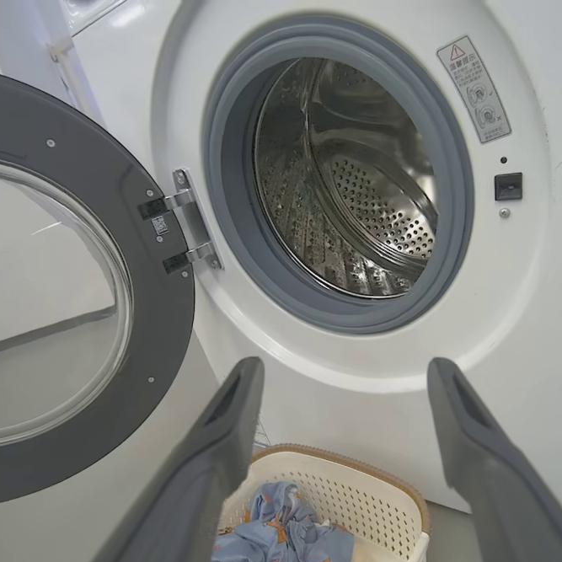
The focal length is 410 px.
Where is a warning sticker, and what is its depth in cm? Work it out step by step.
Position in the image: (457, 56)
Opposite edges: (452, 43), (499, 137)
Size in the image = √((499 − 452)² + (137 − 43)²) = 105 px
Real size ≈ 7.7 cm
Depth = focal length × real size ÷ size in the image = 410 × 7.7 ÷ 105 = 30.1 cm
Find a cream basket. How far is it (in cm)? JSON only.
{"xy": [356, 495], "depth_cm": 53.0}
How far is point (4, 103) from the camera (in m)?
0.376
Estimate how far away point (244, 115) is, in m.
0.463
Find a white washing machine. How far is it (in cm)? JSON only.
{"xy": [379, 222], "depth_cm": 73.8}
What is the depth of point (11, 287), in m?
0.412
